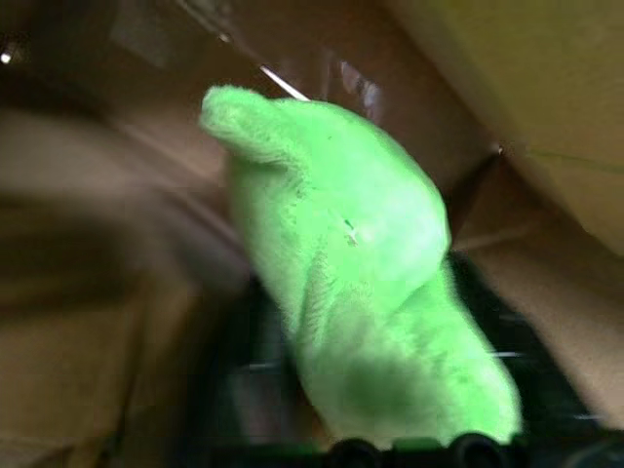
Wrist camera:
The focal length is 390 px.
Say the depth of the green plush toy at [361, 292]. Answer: 71 millimeters.
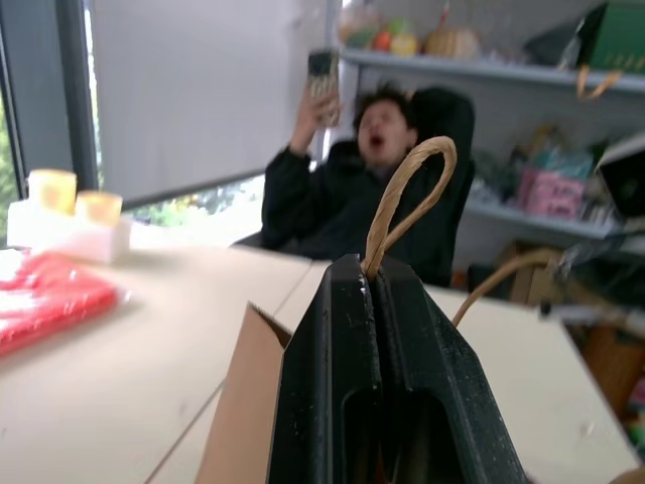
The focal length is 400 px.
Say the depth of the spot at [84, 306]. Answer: 448 millimeters.
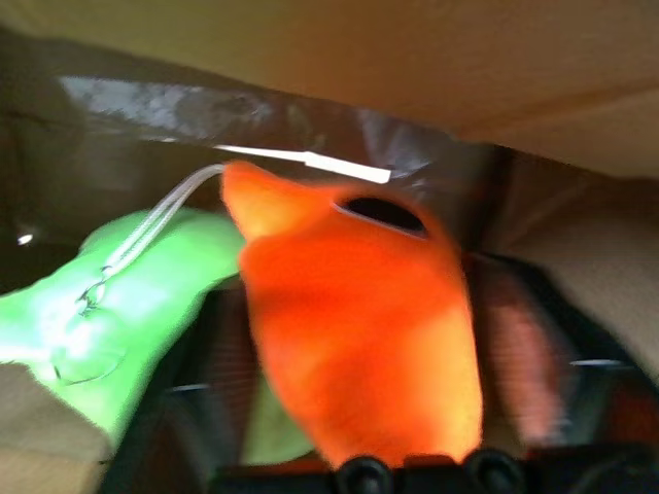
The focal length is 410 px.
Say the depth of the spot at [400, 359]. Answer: 80 millimeters.
